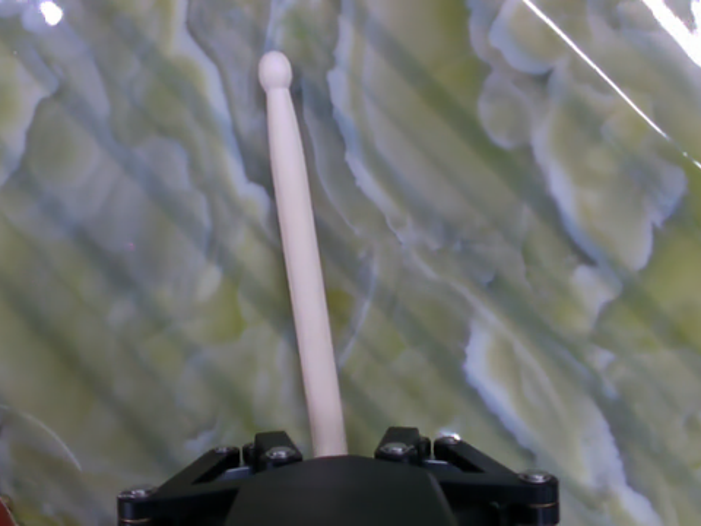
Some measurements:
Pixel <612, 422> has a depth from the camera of 29.0 centimetres.
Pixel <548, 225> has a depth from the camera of 29.2 centimetres.
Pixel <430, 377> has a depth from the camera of 29.3 centimetres.
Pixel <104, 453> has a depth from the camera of 29.6 centimetres.
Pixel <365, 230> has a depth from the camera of 29.5 centimetres.
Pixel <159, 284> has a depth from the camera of 29.7 centimetres.
